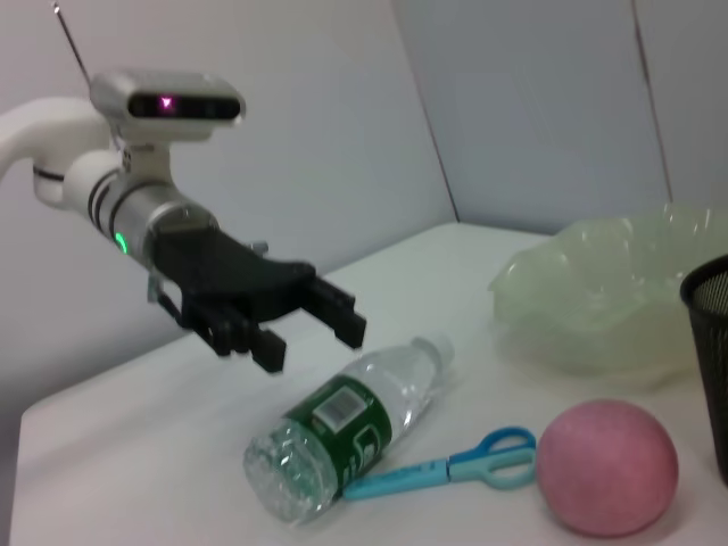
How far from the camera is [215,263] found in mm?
421

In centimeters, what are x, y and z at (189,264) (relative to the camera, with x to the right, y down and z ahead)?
(-11.0, -0.6, 41.6)

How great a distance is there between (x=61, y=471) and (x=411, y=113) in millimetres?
628

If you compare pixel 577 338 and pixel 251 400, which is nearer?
pixel 577 338

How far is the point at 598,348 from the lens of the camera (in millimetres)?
443

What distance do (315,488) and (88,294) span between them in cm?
53.0

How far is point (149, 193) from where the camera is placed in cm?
46.2

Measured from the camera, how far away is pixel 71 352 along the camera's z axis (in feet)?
2.74

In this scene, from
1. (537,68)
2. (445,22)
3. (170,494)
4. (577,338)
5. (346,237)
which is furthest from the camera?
(346,237)

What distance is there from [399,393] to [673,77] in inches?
13.82

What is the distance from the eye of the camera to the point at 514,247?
2.633 ft

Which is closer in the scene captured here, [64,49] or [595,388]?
[595,388]

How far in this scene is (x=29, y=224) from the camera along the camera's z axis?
79.2 cm

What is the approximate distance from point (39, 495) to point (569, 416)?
1.484ft

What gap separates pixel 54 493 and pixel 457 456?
35.1 centimetres

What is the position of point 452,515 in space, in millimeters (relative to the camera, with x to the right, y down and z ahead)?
(46, 137, 393)

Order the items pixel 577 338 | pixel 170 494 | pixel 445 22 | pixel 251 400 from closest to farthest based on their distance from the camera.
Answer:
pixel 577 338 → pixel 170 494 → pixel 251 400 → pixel 445 22

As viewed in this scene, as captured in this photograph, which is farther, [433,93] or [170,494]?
[433,93]

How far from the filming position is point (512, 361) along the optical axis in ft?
1.78

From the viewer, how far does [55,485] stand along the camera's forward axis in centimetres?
58.6

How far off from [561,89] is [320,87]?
1.089 feet

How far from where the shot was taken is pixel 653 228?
1.907ft

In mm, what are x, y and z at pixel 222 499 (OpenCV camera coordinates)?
(-104, 157, 483)
